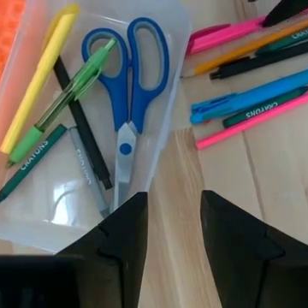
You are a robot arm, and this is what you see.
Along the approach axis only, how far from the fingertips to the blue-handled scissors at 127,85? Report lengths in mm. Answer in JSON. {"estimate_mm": 152}
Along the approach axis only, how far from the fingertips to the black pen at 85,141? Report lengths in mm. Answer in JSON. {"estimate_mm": 130}
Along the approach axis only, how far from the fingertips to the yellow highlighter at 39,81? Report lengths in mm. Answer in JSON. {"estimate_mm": 137}
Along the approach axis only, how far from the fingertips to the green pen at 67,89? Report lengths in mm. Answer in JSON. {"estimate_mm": 137}
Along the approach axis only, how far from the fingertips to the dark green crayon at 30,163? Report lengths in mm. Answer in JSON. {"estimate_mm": 119}
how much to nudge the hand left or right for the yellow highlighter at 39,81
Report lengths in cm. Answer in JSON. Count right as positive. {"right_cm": -10.3}
